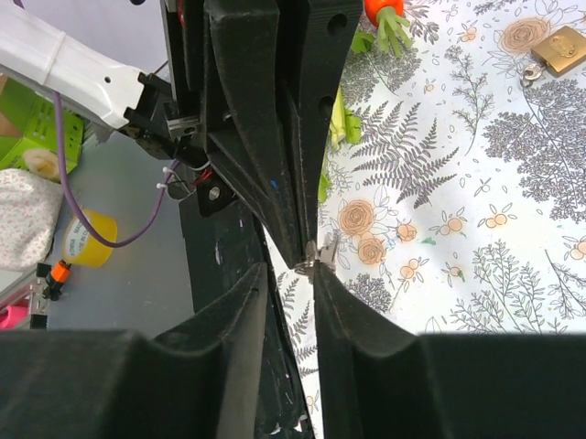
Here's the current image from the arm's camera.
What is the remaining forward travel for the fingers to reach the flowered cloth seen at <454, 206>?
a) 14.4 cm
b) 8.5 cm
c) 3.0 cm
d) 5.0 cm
a)

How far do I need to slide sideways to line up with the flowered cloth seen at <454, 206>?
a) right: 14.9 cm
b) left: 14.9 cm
a)

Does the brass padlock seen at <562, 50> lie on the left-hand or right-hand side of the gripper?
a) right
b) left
a)

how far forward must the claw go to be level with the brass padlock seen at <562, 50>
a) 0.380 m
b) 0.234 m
b)

